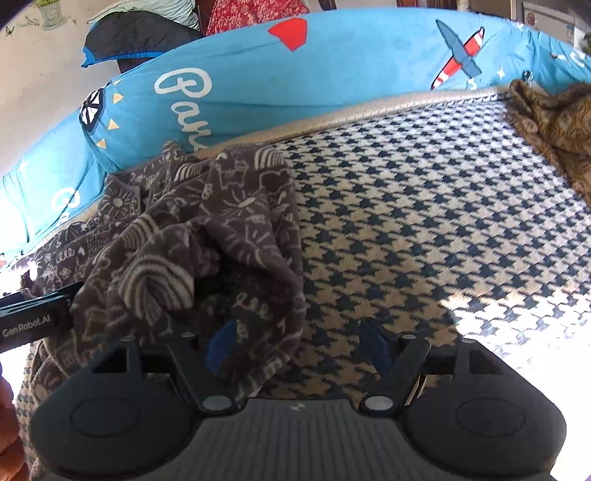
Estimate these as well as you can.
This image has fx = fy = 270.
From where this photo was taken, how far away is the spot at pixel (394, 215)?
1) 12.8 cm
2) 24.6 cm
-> 2
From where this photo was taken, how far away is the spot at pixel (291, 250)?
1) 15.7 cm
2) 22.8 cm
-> 2
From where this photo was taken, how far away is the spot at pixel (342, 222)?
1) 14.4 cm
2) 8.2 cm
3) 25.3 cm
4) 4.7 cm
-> 3
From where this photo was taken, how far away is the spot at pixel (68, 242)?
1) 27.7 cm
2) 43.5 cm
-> 1
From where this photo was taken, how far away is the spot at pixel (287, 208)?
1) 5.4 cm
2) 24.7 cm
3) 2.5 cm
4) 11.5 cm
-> 2
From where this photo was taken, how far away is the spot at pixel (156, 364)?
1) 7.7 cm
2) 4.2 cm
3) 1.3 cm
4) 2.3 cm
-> 1
